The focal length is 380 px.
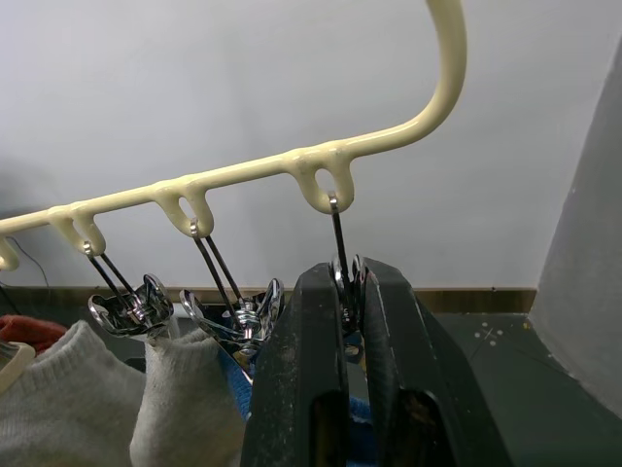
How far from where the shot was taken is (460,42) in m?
0.089

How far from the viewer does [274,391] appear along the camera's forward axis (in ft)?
0.204

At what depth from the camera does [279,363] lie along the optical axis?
6.6 centimetres

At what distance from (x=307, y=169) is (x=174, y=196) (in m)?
0.053

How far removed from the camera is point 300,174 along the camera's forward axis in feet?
0.390

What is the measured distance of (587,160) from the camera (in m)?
0.767

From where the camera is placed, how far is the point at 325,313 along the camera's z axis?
0.243ft

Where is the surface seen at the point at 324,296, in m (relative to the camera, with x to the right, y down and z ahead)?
(0.003, 0.014, 0.080)

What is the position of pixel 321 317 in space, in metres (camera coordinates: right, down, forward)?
(0.002, 0.017, 0.073)

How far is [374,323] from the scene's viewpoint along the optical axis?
0.078 meters

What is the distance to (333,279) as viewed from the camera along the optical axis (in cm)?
9.6

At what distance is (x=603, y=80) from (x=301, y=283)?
862 mm

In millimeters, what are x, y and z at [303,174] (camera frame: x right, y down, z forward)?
(-3, -18, 119)

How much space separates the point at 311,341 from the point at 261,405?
0.013 meters

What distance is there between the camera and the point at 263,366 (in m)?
0.068
